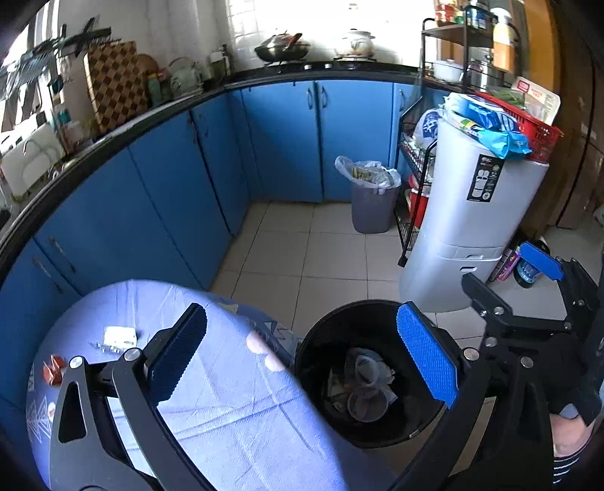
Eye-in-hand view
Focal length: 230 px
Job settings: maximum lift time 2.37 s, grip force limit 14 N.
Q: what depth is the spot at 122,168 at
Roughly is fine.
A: 0.48 meters
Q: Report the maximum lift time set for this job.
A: The maximum lift time is 2.37 s.
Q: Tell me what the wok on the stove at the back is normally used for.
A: cooking food
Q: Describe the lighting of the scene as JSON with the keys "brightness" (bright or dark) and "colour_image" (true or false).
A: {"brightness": "bright", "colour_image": true}
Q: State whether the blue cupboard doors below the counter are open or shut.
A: shut
